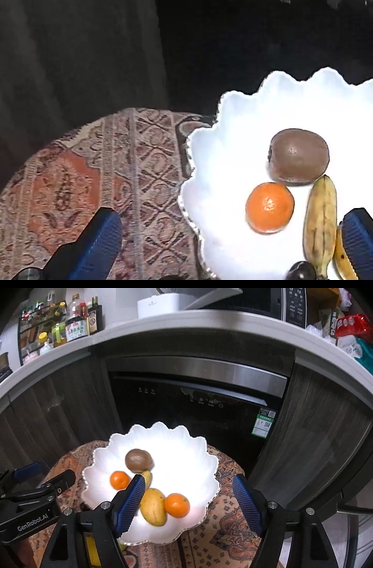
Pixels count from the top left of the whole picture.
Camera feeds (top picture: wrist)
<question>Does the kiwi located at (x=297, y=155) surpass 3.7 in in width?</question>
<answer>no</answer>
